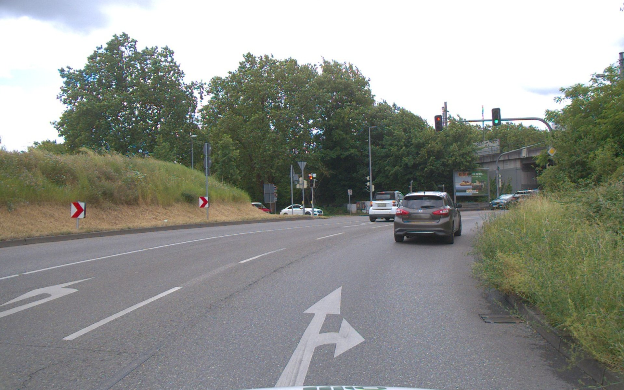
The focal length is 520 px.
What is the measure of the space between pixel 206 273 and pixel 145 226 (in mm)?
11410

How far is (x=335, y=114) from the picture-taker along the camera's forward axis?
65.3 m

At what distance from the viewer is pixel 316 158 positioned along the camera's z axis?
63.1 metres

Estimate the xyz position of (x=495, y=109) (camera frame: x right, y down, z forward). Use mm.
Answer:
(11060, -4902, 32628)

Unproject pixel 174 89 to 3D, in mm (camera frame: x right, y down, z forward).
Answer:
(-14294, -9800, 52524)

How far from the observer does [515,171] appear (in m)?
60.3

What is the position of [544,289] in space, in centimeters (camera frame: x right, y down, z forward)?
(233, 95, 536)

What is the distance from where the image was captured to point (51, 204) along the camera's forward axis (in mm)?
19660

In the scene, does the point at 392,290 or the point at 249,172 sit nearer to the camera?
the point at 392,290

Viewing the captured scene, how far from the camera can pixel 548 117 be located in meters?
31.0

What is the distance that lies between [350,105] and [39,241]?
54.5 meters

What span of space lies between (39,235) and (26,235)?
2.20 metres

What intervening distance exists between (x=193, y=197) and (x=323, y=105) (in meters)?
40.5

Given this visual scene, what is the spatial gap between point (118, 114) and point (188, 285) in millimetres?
42979

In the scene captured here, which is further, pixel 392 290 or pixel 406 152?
pixel 406 152

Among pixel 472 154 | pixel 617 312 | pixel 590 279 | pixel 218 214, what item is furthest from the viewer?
pixel 472 154

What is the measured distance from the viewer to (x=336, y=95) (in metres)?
69.7

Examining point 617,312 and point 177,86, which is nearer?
point 617,312

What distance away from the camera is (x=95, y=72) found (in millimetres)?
51064

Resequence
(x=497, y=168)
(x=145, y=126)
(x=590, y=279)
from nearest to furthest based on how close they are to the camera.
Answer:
(x=590, y=279)
(x=145, y=126)
(x=497, y=168)

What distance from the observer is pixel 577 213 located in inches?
563

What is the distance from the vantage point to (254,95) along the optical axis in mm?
63814

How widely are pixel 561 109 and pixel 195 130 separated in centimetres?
3833
